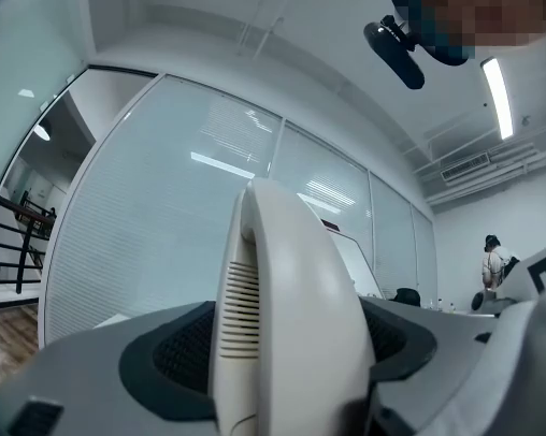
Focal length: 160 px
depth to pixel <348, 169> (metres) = 1.43
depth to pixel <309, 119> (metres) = 1.36
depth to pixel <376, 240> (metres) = 1.33
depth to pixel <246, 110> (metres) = 1.10
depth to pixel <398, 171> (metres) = 1.97
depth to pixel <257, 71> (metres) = 1.27
